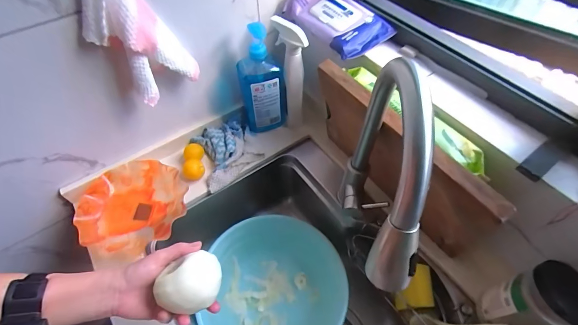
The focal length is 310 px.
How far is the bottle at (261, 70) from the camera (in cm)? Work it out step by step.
Endpoints: (249, 23), (272, 129)
Real span ≈ 24.5 cm
Span in the image = √((272 - 249)² + (129 - 23)²) = 108 px
Depth = focal length · real span / span in the image = 310 · 24.5 / 108 = 70.3 cm
